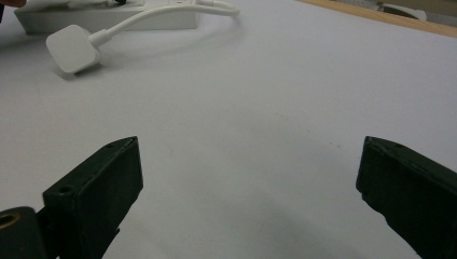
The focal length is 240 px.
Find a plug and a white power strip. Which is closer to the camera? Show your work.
Plug: at (71, 44), depth ≈ 21.3 cm
White power strip: at (46, 15), depth ≈ 27.4 cm
Comparison: 21.3 < 27.4
Answer: plug
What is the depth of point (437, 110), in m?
0.186
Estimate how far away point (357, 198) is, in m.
0.138
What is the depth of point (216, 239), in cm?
12.3
